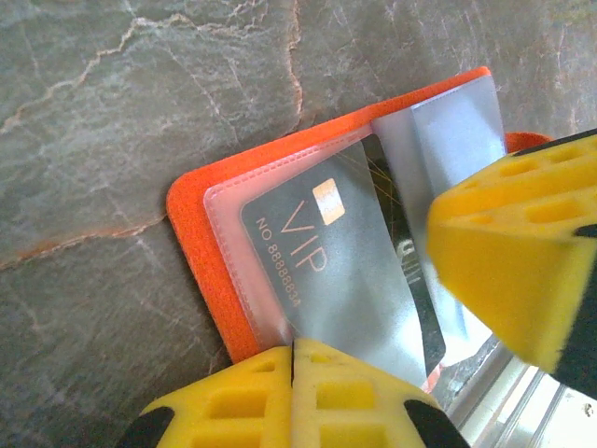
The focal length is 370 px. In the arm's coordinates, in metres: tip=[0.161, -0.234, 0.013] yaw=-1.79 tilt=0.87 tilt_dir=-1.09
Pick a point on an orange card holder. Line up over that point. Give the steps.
Orange card holder: pixel (198, 253)
Where the gripper would land: (283, 355)
Gap right in the picture: about -0.027 m
Gap up in the picture: about 0.028 m
Picture right, in the arm's axes = (cos(yaw), sin(yaw)) = (cos(-1.79), sin(-1.79)) = (-0.217, -0.976)
Picture up, in the arm's axes = (-sin(yaw), cos(yaw)) = (0.976, -0.217)
Move = gap right * picture right + gap up * picture up = -0.027 * (-0.217, -0.976) + 0.028 * (0.976, -0.217) = (0.033, 0.020) m
Goal = tip + move = (0.161, -0.234) + (0.033, 0.020) = (0.194, -0.214) m
Distance to move = sqrt(0.033^2 + 0.020^2) = 0.039 m
Already lined up (within 0.02 m)? 0.039 >= 0.02, so no
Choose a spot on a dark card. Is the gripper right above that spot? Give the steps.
Dark card: pixel (336, 271)
Where the gripper would land: (283, 355)
Gap right in the picture: about 0.012 m
Gap up in the picture: about 0.022 m
Picture right, in the arm's axes = (cos(yaw), sin(yaw)) = (cos(-1.79), sin(-1.79)) = (-0.217, -0.976)
Picture up, in the arm's axes = (-sin(yaw), cos(yaw)) = (0.976, -0.217)
Move = gap right * picture right + gap up * picture up = 0.012 * (-0.217, -0.976) + 0.022 * (0.976, -0.217) = (0.019, -0.016) m
Goal = tip + move = (0.161, -0.234) + (0.019, -0.016) = (0.180, -0.250) m
Distance to move = sqrt(0.019^2 + (-0.016)^2) = 0.025 m
Lined up (within 0.02 m)? 0.025 >= 0.02, so no
